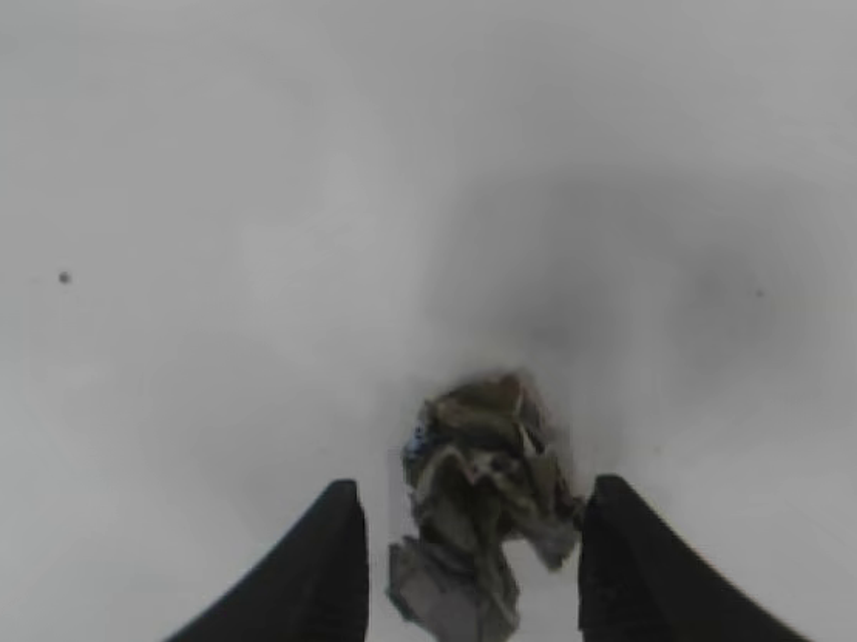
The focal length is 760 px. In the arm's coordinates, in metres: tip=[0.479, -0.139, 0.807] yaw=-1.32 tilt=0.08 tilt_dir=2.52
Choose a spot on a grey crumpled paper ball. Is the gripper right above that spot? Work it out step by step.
Grey crumpled paper ball: pixel (474, 527)
Spot straight below the gripper: (470, 499)
Offset right in the image ≈ 0.002 m
Offset up in the image ≈ 0.000 m
Image right, in the arm's axes = (cos(yaw), sin(yaw)) = (cos(-1.32), sin(-1.32)) = (0.248, -0.969)
Image up, in the arm's axes = (-sin(yaw), cos(yaw)) = (0.969, 0.248)
Move = offset right × image right + offset up × image up = 0.002 × (0.248, -0.969) + 0.000 × (0.969, 0.248) = (0.000, -0.002) m
New position = tip + move = (0.479, -0.139) + (0.000, -0.002) = (0.479, -0.141) m
Distance to move = √(0.000² + (-0.002)²) = 0.002 m
Lined up (within 0.02 m)? 0.002 < 0.02, so yes
